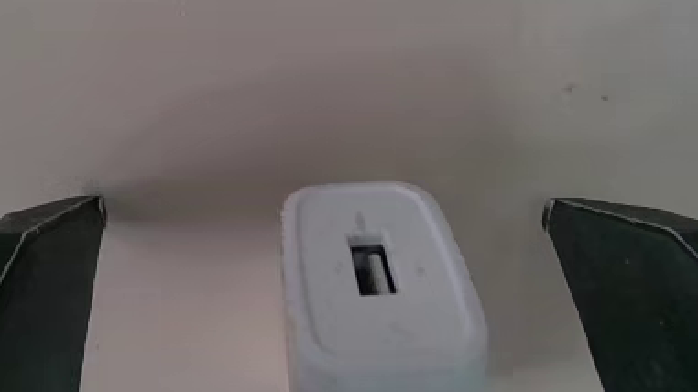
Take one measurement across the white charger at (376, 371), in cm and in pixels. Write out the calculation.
True span ~ 2.1 cm
Edges: (287, 374), (483, 369)
Span in pixels = sqrt((483 - 287)**2 + (374 - 369)**2) = 196 px
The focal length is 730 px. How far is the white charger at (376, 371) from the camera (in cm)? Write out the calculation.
Depth = focal length * true span / span in pixels = 730 * 2.1 / 196 = 7.8 cm
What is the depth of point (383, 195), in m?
0.09
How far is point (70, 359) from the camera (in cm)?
8.8
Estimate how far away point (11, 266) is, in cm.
7.1
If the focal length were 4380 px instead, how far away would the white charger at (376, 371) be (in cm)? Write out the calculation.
Depth = focal length * true span / span in pixels = 4380 * 2.1 / 196 = 46.9 cm
